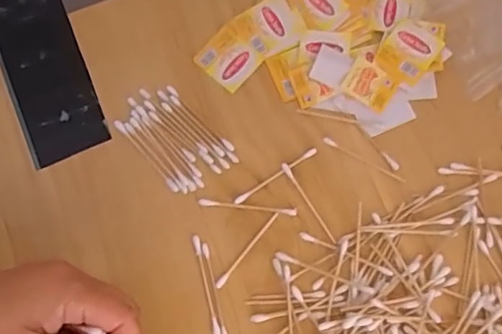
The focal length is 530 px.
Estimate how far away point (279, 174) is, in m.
0.392
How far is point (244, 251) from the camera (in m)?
0.381
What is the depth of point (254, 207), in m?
0.387
